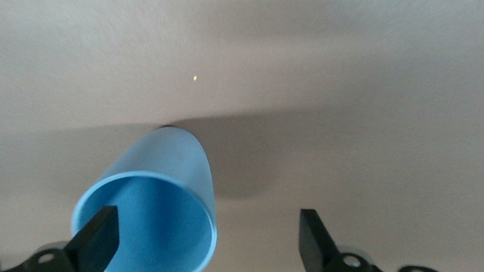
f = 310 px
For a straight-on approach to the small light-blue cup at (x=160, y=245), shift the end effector 0.036 m left and 0.034 m down.
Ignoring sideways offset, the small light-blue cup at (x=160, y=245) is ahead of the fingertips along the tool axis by 0.043 m.
